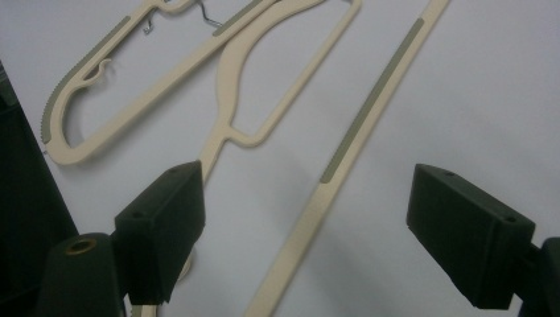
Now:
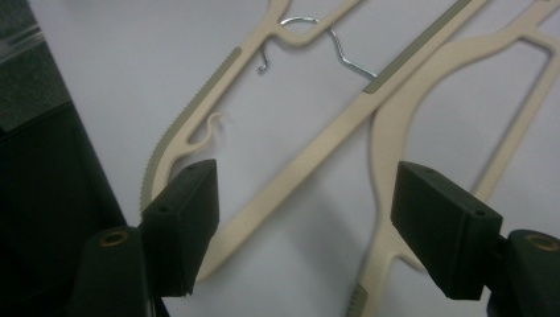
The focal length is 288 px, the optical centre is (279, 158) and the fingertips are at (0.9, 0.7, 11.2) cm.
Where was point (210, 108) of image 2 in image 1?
[104, 57]
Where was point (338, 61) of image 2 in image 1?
[204, 21]
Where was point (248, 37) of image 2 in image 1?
[136, 9]
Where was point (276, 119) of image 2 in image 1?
[153, 62]
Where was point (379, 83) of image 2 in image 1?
[224, 28]
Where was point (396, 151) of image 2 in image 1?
[234, 73]
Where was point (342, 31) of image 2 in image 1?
[209, 0]
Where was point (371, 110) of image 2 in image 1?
[216, 47]
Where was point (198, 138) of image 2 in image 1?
[91, 75]
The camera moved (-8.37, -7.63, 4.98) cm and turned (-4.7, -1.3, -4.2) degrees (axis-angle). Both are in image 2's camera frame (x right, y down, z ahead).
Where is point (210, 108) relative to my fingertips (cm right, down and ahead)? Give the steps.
Match in image 1: (104, 57)
Lens distortion: small
Corrected for the turn = (104, 57) rotated by (4.7, 1.3, 4.2) degrees = (116, 18)
Parallax in x = 116 - 210 = -94 px
Pixels from centre = 116 - 279 = -163 px
Depth = (focal length × move right - pixels from centre × move ahead) / parallax = (288 × (-8.37) - (-163) × 4.98) / (-94) = (-2410.56 - (-811.74)) / (-94) = -1598.82 / (-94) = 17.0 cm
Right of the camera = (x - centre x) × depth / focal length = (210 - 279) × 17.0 / 288 = -4.1 cm
Down from the camera = (y - centre y) × depth / focal length = (108 - 158) × 17.0 / 288 = -3.0 cm
Offset = (right, down, depth) - fingertips = (-4.1, -3.0, 17.0) - (0.9, 0.7, 11.2) = (-5.0, -3.7, 5.8) cm
Is that point where the fingertips would close? no
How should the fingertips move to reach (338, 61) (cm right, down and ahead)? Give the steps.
Match in image 1: (204, 21)
Lens distortion: small
Corrected for the turn = (204, 21) rotated by (4.7, 1.3, 4.2) degrees = (219, -14)
Parallax in x = 219 - 338 = -119 px
Pixels from centre = 219 - 279 = -60 px
Depth = (focal length × move right - pixels from centre × move ahead) / parallax = (288 × (-8.37) - (-60) × 4.98) / (-119) = (-2410.56 - (-298.8)) / (-119) = -2111.76 / (-119) = 17.7 cm
Right of the camera = (x - centre x) × depth / focal length = (338 - 279) × 17.7 / 288 = 3.6 cm
Down from the camera = (y - centre y) × depth / focal length = (61 - 158) × 17.7 / 288 = -6.0 cm
Offset = (right, down, depth) - fingertips = (3.6, -6.0, 17.7) - (0.9, 0.7, 11.2) = (2.7, -6.7, 6.5) cm
Is that point where the fingertips would close? no
